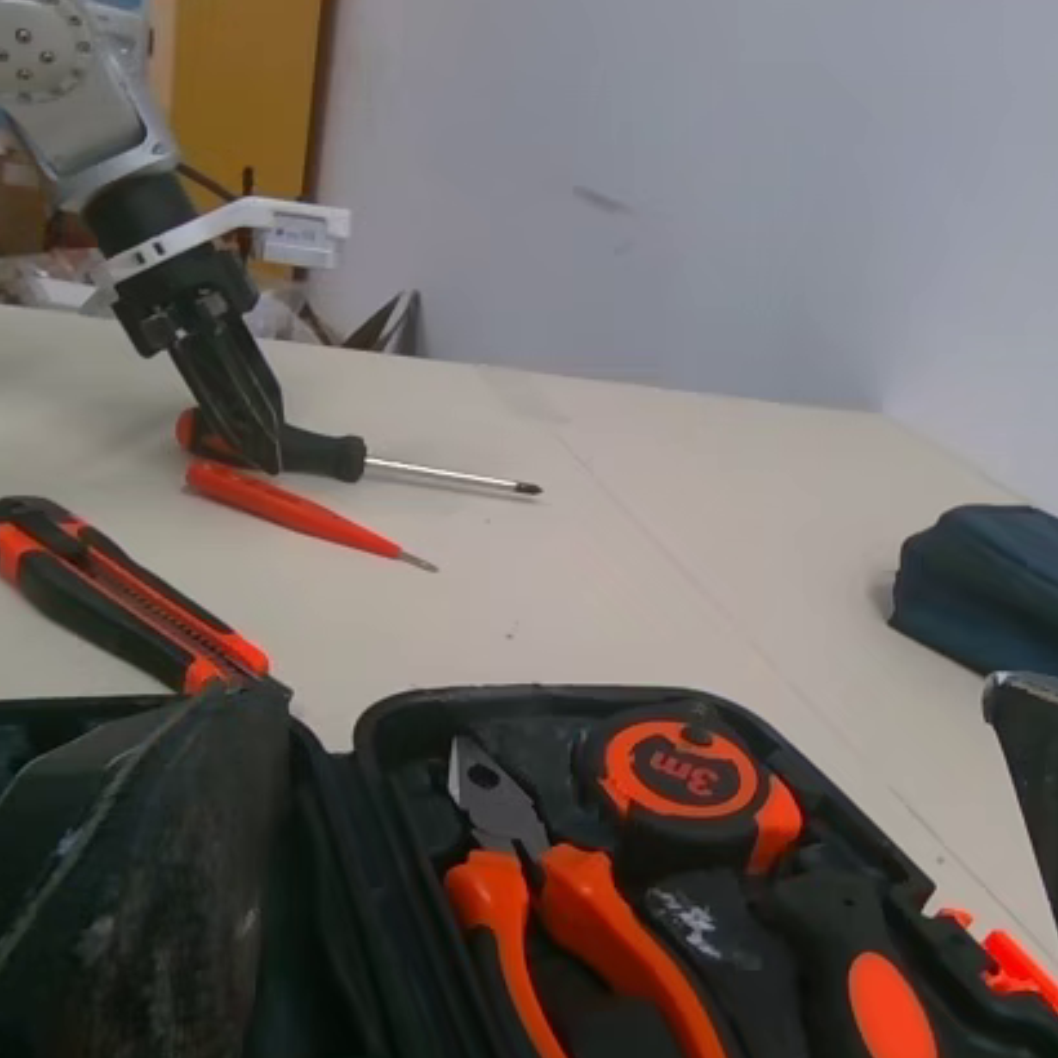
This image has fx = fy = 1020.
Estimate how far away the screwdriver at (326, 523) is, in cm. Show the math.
True span ≈ 11.8 cm
Edges: (187, 470), (433, 564)
Span in the image = √((433 − 187)² + (564 − 470)²) = 263 px
Distance = focal length × true span ÷ span in the image = 1020 × 11.8 ÷ 263 = 45.8 cm
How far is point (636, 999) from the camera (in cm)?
22.8
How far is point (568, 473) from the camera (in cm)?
59.2
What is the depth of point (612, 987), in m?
0.240
